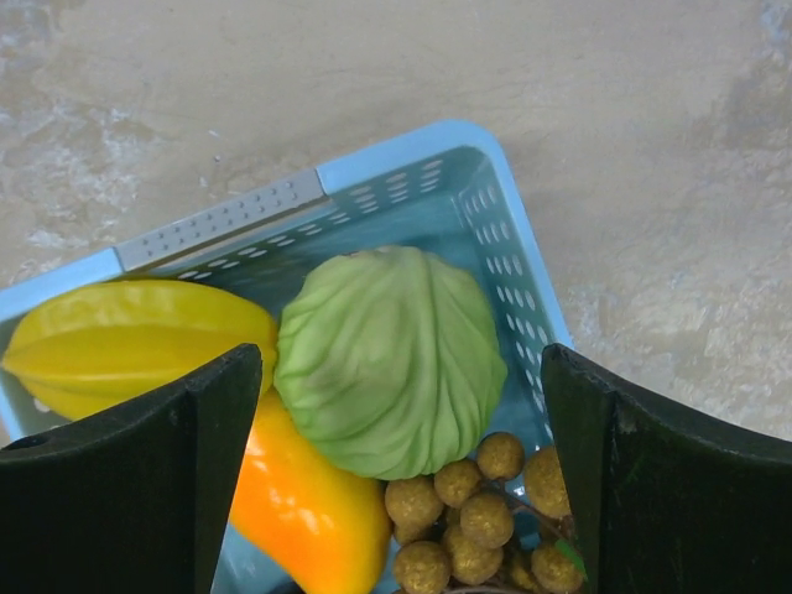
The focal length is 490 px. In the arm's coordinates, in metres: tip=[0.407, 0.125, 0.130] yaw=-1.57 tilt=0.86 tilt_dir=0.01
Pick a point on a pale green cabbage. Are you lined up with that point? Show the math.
Pale green cabbage: pixel (391, 368)
Going straight down, the gripper lands at: (401, 346)
Error right in the image ≈ -0.003 m
Error up in the image ≈ -0.007 m
Image right, in the arm's axes = (cos(yaw), sin(yaw)) = (cos(-1.57), sin(-1.57)) = (0.001, -1.000)
Image up, in the arm's axes = (-sin(yaw), cos(yaw)) = (1.000, 0.001)
Move = error right × image right + error up × image up = -0.003 × (0.001, -1.000) + (-0.007) × (1.000, 0.001) = (-0.007, 0.003) m
Target = tip + move = (0.407, 0.125) + (-0.007, 0.003) = (0.400, 0.128) m
Length of the move = √((-0.007)² + 0.003²) = 0.008 m
Lined up (within 0.02 m)? 0.008 < 0.02, so yes
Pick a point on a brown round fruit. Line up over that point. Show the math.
Brown round fruit: pixel (422, 563)
Going straight down, the gripper lands at: (401, 346)
Error right in the image ≈ 0.008 m
Error up in the image ≈ -0.092 m
Image right, in the arm's axes = (cos(yaw), sin(yaw)) = (cos(-1.57), sin(-1.57)) = (0.001, -1.000)
Image up, in the arm's axes = (-sin(yaw), cos(yaw)) = (1.000, 0.001)
Move = error right × image right + error up × image up = 0.008 × (0.001, -1.000) + (-0.092) × (1.000, 0.001) = (-0.092, -0.008) m
Target = tip + move = (0.407, 0.125) + (-0.092, -0.008) = (0.315, 0.117) m
Length of the move = √((-0.092)² + (-0.008)²) = 0.092 m
Lined up before the move (within 0.02 m)? 0.092 ≥ 0.02, so no
